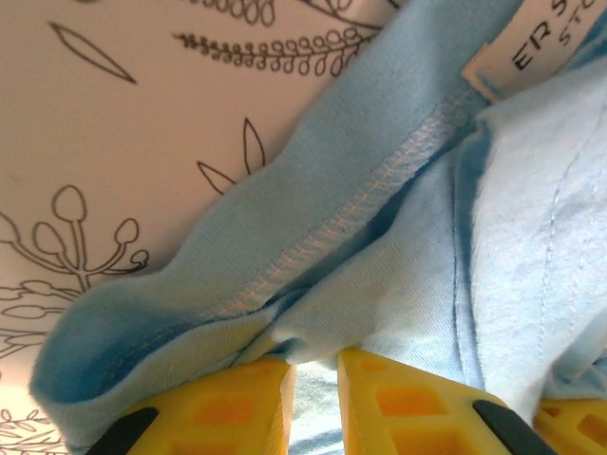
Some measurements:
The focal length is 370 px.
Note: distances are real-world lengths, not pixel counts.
The spot at 111,204 lies at a distance from the spot at 337,80 of about 3.7 cm.
Of the white label at pixel 532,47 and the spot at 452,356, the shallower in depth is the white label at pixel 532,47.
The camera sees the spot at 337,80 at a depth of 5.3 cm.
Seen from the camera, the spot at 386,345 lies further off than the spot at 29,311 by about 3.8 cm.
